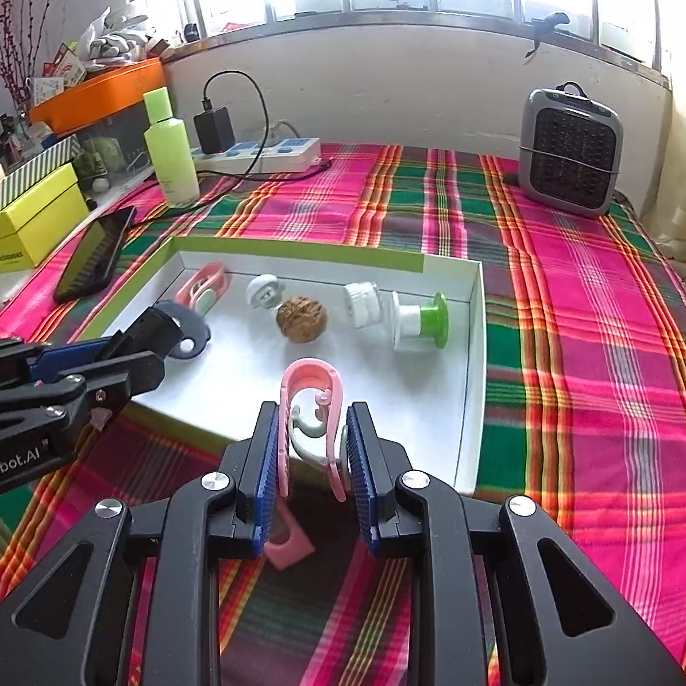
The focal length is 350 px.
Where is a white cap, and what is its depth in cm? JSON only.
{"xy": [362, 298], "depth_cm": 20.8}
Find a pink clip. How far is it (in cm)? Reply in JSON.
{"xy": [307, 373], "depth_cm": 12.6}
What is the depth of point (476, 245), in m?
0.271
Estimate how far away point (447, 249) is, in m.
0.276
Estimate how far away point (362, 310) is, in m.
0.208
